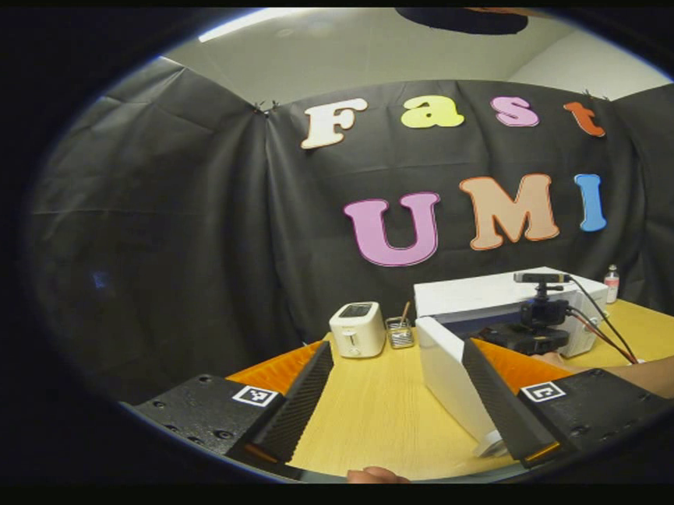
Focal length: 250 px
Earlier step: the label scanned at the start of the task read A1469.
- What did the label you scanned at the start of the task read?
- The label read A1469.
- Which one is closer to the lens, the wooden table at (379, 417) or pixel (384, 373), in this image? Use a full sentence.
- Looking at the wooden table at (379, 417) and pixel (384, 373), what sits nearer the lens is the wooden table at (379, 417).
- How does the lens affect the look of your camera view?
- It is a wide fisheye view with curved distortion and dark edges.
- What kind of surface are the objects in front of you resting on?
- A light wooden tabletop
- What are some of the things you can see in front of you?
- Toaster, wire holder, white box-like appliance, colorful letters, bottle
